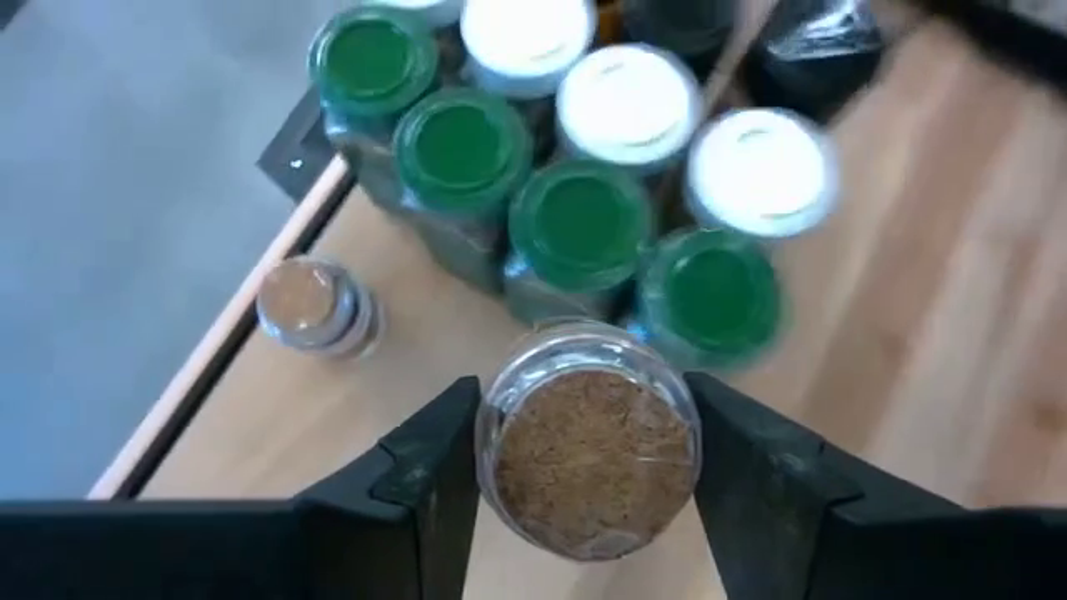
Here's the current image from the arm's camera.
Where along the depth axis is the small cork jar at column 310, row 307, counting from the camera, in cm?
20.7
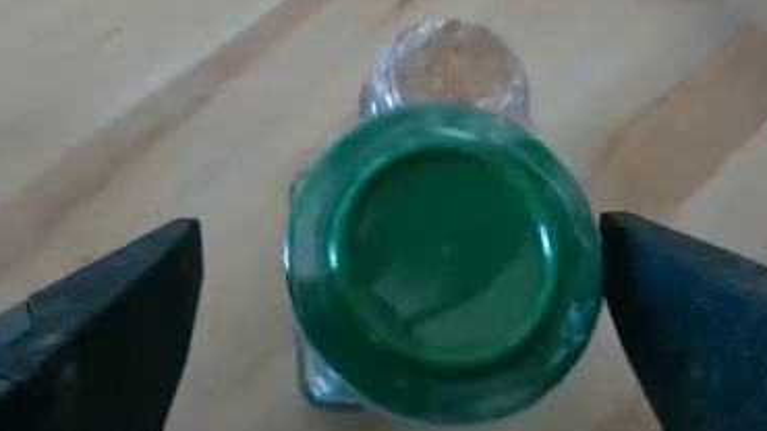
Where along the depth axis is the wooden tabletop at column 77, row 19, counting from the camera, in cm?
22.2
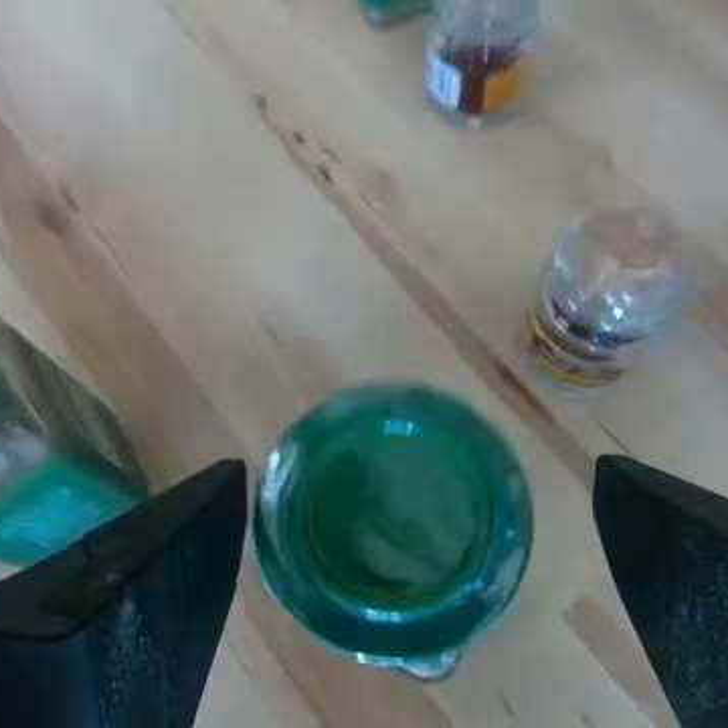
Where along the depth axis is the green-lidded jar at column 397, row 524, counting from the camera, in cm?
10.2
